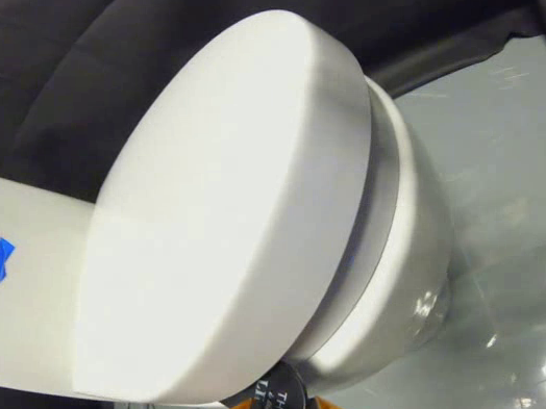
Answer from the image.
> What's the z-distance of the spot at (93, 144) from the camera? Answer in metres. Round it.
Maybe 0.69 m.
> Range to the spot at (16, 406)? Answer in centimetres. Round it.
Maybe 72 cm.
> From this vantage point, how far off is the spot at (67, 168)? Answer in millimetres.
729 mm or so.
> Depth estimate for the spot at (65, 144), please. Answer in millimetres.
671 mm or so.
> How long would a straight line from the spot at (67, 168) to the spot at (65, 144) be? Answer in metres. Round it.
About 0.09 m apart.
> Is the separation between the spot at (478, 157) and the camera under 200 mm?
No.
